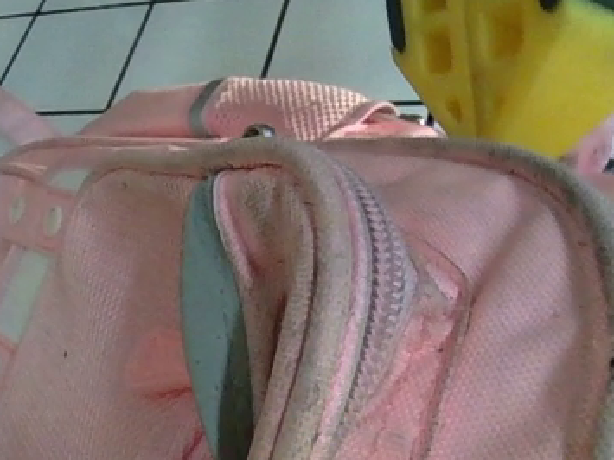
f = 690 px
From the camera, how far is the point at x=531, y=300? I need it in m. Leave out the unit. 0.106
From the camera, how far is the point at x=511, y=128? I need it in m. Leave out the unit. 0.153
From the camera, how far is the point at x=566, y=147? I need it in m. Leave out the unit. 0.160
